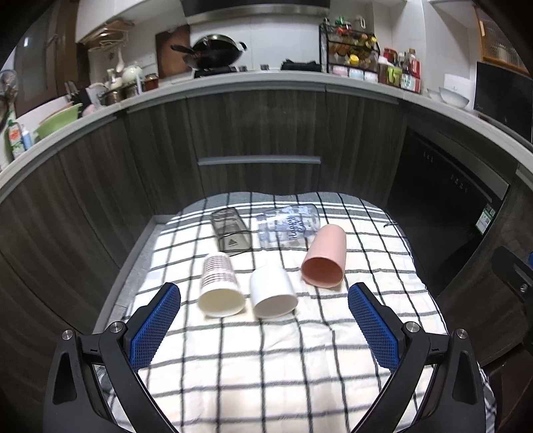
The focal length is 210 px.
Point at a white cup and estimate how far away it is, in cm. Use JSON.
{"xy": [273, 291], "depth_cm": 26.8}
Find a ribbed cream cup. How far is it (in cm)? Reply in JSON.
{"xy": [219, 286], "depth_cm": 26.9}
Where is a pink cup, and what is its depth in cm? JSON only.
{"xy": [325, 256], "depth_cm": 30.2}
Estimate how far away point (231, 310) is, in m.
0.30
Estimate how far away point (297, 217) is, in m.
0.39
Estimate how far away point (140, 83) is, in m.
0.93
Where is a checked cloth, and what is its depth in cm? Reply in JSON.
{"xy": [266, 360], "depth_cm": 24.6}
